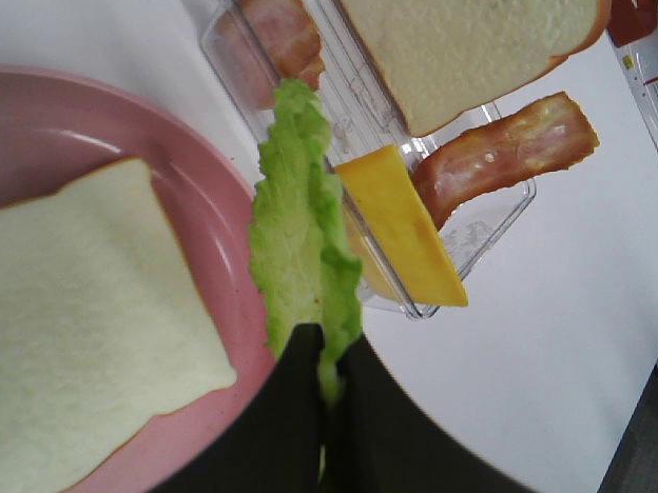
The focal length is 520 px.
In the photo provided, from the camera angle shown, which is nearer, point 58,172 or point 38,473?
point 38,473

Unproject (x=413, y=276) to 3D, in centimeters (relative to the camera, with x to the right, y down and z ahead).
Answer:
(4.0, 1.4, 24.6)

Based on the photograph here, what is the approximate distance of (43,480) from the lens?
177 mm

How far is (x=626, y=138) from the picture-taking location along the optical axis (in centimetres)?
53.8

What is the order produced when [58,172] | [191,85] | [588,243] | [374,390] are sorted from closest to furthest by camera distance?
[374,390] → [58,172] → [191,85] → [588,243]

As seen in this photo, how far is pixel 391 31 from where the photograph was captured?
30.4 centimetres

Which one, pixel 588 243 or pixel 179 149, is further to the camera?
pixel 588 243

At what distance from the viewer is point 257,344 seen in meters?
0.252

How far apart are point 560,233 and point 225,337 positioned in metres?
0.314

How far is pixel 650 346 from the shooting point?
1.616 ft

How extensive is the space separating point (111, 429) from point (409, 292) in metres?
0.140

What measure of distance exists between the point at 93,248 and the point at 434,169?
0.223m

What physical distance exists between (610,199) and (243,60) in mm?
398

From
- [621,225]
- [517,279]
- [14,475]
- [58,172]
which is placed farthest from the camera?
[621,225]

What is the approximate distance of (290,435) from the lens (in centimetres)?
7.5

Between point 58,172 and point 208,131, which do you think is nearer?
point 58,172

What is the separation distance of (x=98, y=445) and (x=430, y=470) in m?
0.159

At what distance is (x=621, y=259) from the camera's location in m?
0.491

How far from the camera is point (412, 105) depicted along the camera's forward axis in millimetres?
324

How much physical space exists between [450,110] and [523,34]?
5.9 cm

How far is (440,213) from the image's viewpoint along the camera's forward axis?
34.3 centimetres

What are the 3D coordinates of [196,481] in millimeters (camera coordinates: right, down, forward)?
(-16, 28, 63)

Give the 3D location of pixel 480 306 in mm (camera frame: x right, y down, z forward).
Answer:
(104, 41, 363)
